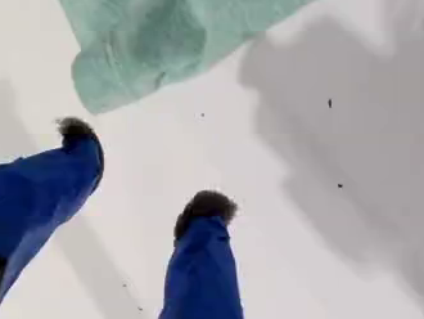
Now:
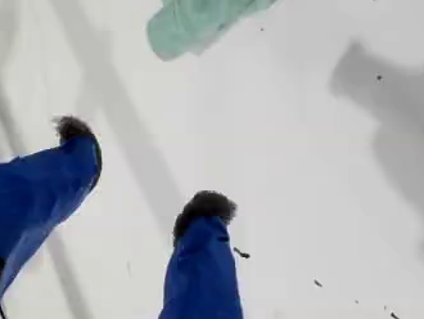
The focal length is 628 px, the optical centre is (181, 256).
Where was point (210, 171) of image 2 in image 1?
[148, 253]
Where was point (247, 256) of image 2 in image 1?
out of view
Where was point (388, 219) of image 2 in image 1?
out of view
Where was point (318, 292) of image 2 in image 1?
out of view
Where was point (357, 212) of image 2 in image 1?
out of view
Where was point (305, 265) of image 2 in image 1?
out of view
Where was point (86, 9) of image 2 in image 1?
out of view
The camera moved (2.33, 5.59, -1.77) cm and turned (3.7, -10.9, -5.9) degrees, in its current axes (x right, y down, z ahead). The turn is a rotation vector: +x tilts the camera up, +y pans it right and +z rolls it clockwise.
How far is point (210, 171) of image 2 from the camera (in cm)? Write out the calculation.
In image 1: (148, 253)
Lens distortion: small
Without the rotation = (148, 253) rotated by (-3.7, 10.9, 5.9) degrees = (266, 297)
Parallax in y = 297 - 171 = 126 px
Pixels from centre = 297 - 256 = 41 px
Depth = (focal length × move down - pixels from centre × move ahead) / parallax = (628 × 5.59 - 41 × (-1.77)) / 126 = (3510.52 - (-72.57)) / 126 = 3583.09 / 126 = 28.4 cm
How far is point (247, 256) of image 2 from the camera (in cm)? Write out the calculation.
In image 1: out of view, so can't triangulate
Estimated depth ≈ 27.4 cm
